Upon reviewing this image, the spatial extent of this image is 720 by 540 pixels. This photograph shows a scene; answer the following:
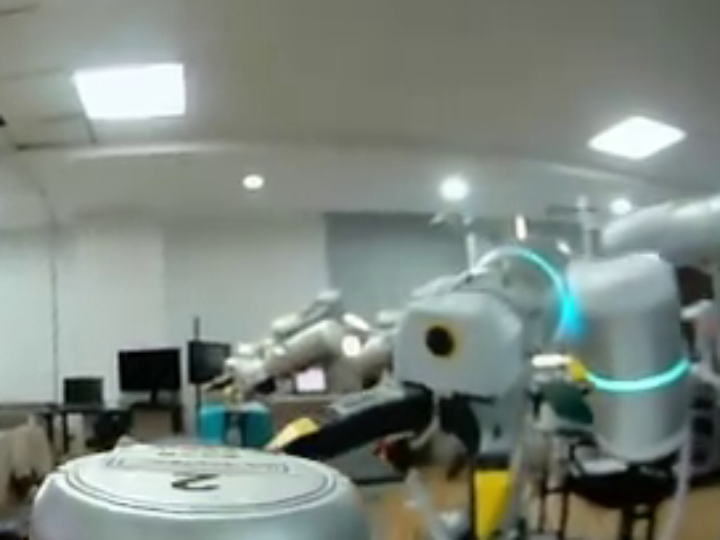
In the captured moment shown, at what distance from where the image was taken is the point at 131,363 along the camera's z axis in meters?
4.02

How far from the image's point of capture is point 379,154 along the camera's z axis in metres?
4.20

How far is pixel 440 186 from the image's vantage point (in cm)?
497.8

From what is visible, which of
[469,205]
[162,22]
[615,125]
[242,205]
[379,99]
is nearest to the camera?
[162,22]

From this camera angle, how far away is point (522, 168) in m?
4.63

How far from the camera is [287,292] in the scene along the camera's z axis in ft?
15.31

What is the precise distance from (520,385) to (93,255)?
4.48 metres

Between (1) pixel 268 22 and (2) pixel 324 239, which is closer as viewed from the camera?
(1) pixel 268 22

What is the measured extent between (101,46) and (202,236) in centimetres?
231.1

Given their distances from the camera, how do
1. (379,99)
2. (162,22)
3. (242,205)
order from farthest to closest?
(242,205), (379,99), (162,22)

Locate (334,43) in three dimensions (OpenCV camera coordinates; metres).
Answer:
(-0.073, -1.192, 2.802)

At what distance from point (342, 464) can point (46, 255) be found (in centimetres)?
363.2

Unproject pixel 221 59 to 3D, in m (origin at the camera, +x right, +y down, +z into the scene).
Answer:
(-0.678, -1.149, 2.810)

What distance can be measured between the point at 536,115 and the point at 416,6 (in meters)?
1.60

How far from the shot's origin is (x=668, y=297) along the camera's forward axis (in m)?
0.45

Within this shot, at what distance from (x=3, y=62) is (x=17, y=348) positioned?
8.421 feet

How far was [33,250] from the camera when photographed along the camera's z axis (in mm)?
4094

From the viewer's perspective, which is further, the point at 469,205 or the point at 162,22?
the point at 469,205

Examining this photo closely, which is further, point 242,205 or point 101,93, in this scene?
point 242,205

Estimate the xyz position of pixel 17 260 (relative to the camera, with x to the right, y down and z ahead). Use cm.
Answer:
(-280.0, -15.2, 403.1)

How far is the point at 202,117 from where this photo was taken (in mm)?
3466

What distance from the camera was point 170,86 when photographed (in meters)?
2.92

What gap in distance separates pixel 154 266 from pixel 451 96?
2679 millimetres
